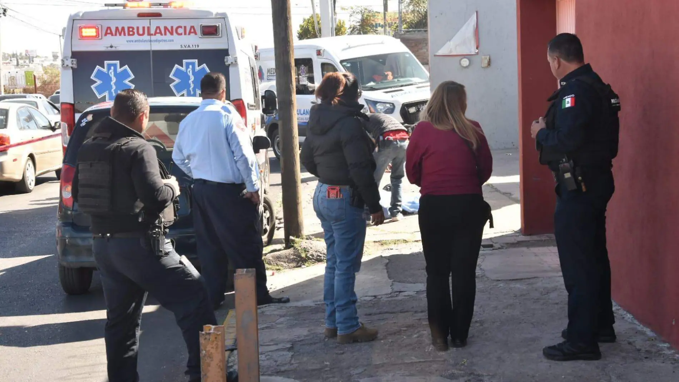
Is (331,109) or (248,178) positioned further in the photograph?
(248,178)

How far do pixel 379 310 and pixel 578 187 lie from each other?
210cm

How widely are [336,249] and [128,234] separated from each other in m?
1.47

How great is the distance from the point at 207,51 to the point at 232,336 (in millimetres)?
5642

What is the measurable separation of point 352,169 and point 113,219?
60.6 inches

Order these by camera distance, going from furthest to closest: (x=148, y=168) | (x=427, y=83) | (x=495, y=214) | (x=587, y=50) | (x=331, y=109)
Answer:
(x=427, y=83)
(x=495, y=214)
(x=587, y=50)
(x=331, y=109)
(x=148, y=168)

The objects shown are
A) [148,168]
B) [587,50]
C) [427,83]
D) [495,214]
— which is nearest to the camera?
[148,168]

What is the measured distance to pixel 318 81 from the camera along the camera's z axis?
15.9 metres

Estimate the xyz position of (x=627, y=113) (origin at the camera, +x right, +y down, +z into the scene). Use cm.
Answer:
(195, -52, 505)

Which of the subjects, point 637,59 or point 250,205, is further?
point 250,205

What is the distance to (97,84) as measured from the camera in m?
9.86

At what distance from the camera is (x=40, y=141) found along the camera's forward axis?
47.2ft

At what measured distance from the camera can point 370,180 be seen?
483 centimetres

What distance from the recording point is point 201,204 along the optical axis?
606 centimetres

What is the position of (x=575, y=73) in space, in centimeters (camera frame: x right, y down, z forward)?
(140, -70, 439)

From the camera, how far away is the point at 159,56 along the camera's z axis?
1005 centimetres

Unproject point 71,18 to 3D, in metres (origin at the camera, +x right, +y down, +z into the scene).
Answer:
(-3.55, -2.29, 9.87)

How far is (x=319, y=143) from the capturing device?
498 centimetres

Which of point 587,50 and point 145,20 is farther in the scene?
point 145,20

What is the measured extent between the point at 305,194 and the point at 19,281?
579cm

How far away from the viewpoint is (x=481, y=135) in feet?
15.5

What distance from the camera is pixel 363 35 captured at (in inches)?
650

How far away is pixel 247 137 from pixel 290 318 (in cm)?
151
